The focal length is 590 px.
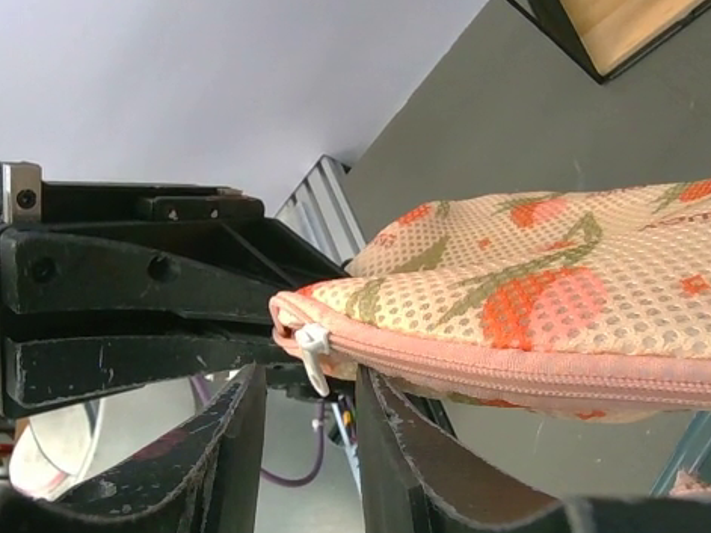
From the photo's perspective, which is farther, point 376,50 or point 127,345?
point 376,50

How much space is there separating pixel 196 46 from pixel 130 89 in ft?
0.284

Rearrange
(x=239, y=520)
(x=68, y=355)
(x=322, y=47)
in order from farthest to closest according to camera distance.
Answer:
1. (x=322, y=47)
2. (x=68, y=355)
3. (x=239, y=520)

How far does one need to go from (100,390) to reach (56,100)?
538mm

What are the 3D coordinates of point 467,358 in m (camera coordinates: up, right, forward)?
(-0.018, 0.022, 0.118)

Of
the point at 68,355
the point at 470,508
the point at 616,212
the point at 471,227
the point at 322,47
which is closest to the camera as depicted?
the point at 470,508

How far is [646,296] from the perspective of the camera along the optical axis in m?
0.118

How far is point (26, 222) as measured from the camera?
170 millimetres

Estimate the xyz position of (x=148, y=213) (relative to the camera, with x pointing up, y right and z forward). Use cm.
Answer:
(1.8, -7.1, 20.2)

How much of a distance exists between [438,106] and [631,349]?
1.872ft

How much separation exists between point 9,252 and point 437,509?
0.471 ft

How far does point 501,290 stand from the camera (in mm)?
126

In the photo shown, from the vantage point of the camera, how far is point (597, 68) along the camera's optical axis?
499mm

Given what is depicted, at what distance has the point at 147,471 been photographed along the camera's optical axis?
78 mm

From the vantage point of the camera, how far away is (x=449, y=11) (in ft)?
2.155

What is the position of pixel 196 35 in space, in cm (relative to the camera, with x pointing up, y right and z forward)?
(23.8, -16.4, 61.3)

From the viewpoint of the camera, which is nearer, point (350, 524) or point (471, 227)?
point (471, 227)

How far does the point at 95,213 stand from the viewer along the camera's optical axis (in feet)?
0.647

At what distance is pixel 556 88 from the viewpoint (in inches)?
21.21

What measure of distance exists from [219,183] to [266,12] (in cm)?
23.0

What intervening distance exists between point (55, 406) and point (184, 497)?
136mm

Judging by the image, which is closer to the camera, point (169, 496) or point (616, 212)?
point (169, 496)

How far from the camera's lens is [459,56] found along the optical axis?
0.640m
